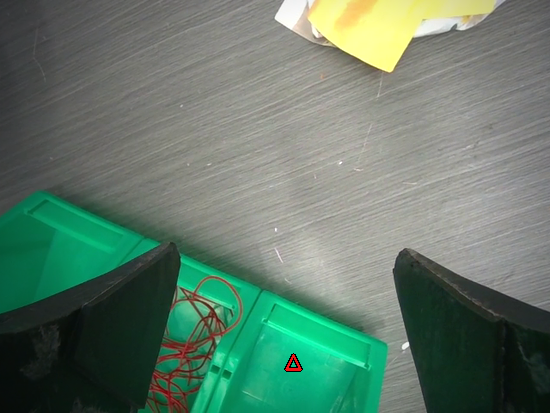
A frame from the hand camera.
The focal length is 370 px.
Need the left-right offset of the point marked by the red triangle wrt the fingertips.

right by 0.5 centimetres

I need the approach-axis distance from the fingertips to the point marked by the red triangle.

approx. 3.8 centimetres

